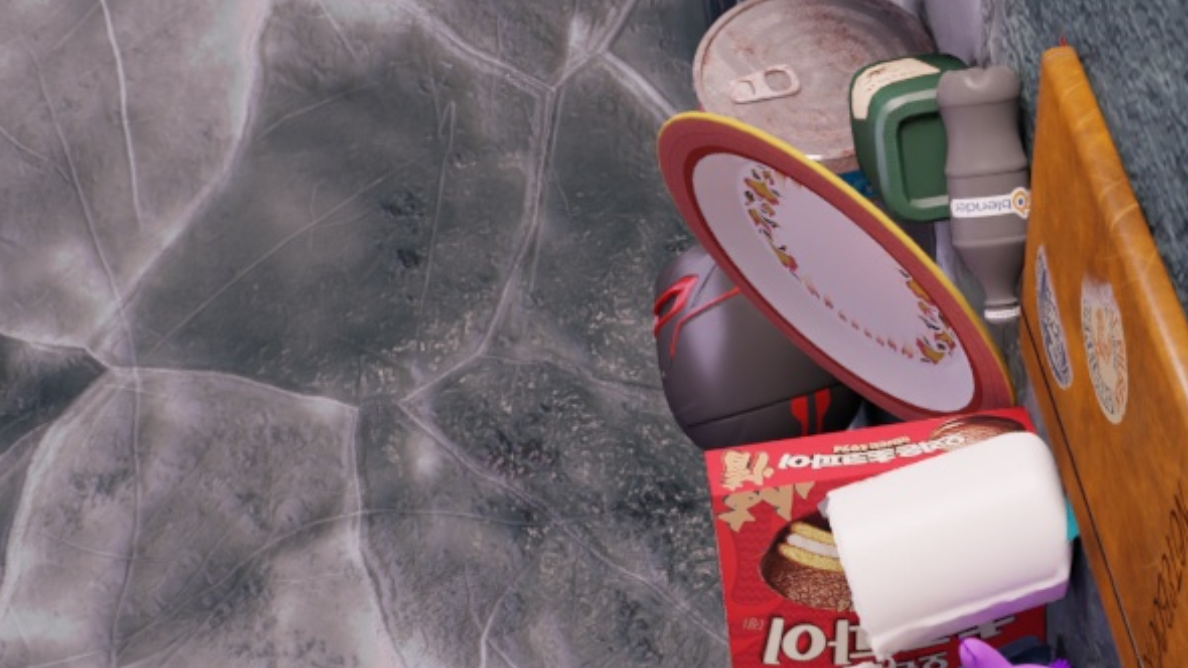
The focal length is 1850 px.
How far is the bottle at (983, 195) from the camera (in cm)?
79.3
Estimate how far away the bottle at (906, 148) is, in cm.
87.6
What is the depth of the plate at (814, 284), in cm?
92.6
